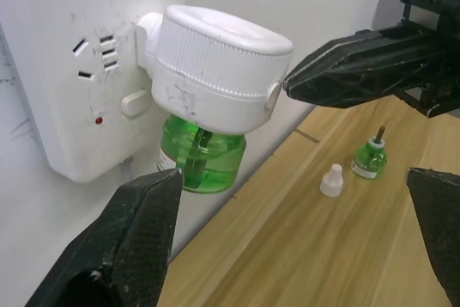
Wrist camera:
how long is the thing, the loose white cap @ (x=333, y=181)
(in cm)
About 3.8 cm.
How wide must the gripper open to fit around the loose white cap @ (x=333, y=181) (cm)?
Looks like 2.7 cm.
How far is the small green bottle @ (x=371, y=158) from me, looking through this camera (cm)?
I'd estimate 44.4 cm.
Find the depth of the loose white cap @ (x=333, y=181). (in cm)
Looks like 42.2 cm.
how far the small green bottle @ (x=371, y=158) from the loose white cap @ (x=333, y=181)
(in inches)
2.5 in or so.
